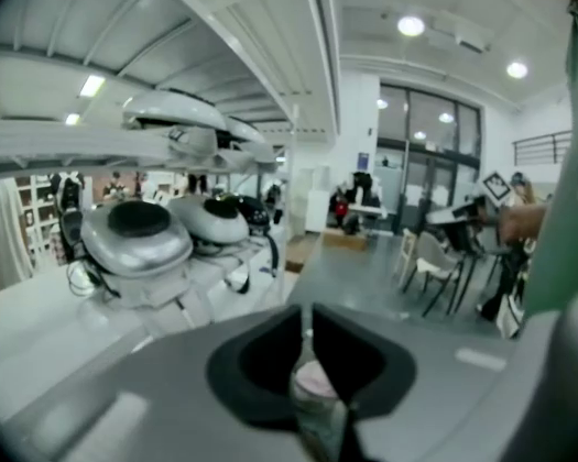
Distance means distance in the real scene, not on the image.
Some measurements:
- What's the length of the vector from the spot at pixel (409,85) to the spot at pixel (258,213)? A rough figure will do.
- About 5.6 m.
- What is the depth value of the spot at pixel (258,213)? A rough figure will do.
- About 1.1 m.
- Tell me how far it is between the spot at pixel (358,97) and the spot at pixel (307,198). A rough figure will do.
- About 3.1 m.
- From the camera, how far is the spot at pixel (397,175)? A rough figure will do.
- About 3.8 m.
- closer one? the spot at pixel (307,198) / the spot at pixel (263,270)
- The spot at pixel (263,270).
